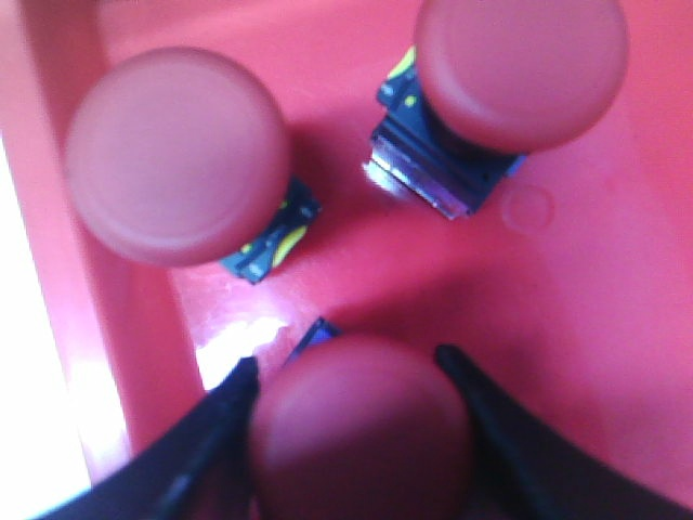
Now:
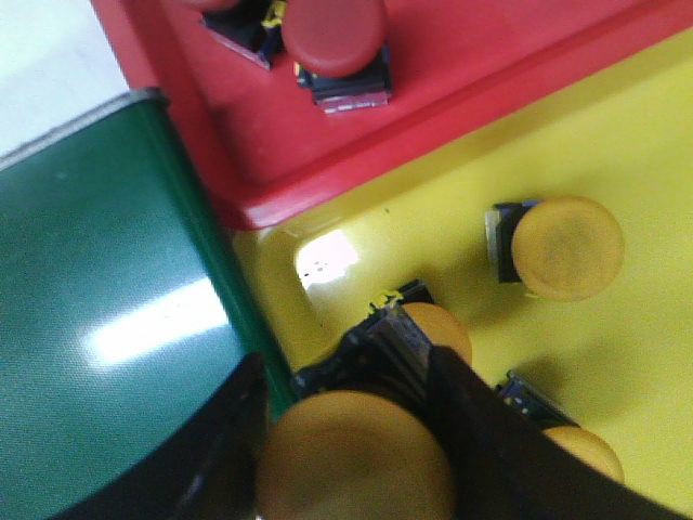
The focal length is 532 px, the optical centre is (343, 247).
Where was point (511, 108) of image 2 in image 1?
out of view
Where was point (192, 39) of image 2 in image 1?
hidden
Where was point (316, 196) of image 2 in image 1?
out of view
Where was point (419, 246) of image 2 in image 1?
out of view
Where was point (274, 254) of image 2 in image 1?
out of view
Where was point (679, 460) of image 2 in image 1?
out of view
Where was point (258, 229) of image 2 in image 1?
out of view
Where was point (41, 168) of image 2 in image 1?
out of view
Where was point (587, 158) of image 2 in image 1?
out of view
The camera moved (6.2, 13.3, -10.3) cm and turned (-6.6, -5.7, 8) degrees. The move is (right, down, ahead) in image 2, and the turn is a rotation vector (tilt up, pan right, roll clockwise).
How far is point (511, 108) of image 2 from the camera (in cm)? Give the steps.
In image 1: out of view, so can't triangulate
Depth by eye ≈ 22.9 cm
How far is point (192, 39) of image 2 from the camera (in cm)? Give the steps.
In image 1: hidden, so can't triangulate
Depth by eye ≈ 26.7 cm
